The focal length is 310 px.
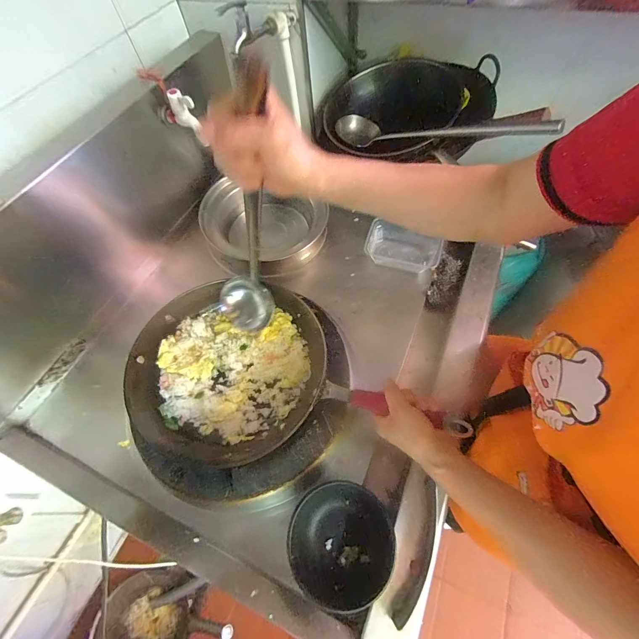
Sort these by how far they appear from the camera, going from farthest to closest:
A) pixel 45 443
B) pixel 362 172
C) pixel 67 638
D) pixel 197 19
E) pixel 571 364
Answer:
pixel 67 638 > pixel 197 19 > pixel 45 443 > pixel 362 172 > pixel 571 364

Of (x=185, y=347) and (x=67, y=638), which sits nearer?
(x=185, y=347)

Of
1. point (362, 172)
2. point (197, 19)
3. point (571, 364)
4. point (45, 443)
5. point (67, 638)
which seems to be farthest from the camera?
point (67, 638)

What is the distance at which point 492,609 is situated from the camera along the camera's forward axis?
1.005m

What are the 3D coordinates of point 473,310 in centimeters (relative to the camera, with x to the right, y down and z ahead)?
(32.1, -2.0, 65.3)

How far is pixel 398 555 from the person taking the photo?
0.457 m

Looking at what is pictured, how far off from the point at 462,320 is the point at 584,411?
1.445ft

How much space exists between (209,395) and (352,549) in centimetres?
33.8

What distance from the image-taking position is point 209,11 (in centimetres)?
75.9

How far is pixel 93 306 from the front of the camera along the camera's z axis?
2.169ft

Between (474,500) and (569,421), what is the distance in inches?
5.69

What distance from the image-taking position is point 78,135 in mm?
594

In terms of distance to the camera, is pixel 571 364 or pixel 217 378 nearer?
pixel 571 364

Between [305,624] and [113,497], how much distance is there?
366 mm

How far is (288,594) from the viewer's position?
0.450m

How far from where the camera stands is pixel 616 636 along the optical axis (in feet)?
0.770

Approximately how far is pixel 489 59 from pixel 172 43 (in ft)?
2.433

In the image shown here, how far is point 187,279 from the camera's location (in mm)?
805

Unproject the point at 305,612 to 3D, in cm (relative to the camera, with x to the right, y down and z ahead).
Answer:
(-1.9, 40.7, 43.6)

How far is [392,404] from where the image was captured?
418mm

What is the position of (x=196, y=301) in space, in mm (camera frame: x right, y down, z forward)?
(-233, -34, 592)

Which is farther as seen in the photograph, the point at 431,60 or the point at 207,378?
the point at 431,60

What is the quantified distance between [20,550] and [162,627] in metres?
0.524
